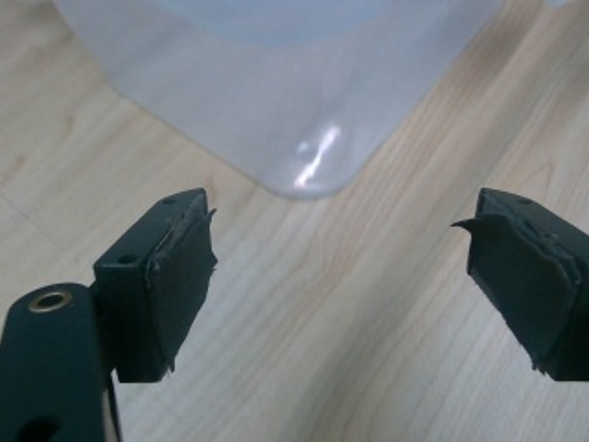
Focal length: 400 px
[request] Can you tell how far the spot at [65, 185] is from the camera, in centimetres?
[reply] approximately 20.8 cm
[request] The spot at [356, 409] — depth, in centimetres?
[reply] approximately 14.4 cm
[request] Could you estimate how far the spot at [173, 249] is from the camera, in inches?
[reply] approximately 3.0 in
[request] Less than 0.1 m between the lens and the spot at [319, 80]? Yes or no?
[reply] no
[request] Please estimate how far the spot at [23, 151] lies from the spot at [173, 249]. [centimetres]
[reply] approximately 19.6 cm
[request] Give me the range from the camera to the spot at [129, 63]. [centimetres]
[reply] approximately 25.0 cm
